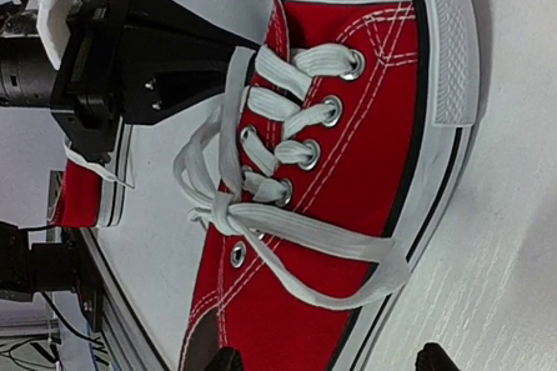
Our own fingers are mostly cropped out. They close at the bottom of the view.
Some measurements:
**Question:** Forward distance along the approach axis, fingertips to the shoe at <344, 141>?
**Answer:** ~58 mm

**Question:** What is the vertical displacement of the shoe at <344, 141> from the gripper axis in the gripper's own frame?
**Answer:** 30 mm up

